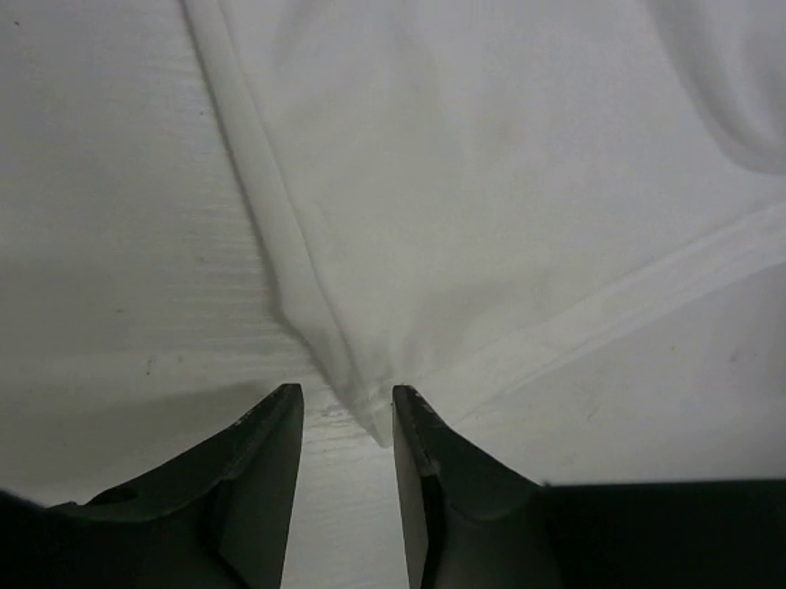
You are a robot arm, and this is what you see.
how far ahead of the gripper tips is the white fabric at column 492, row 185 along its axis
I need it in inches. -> Approximately 2.7 in.
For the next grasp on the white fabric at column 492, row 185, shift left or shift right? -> Right, I think.
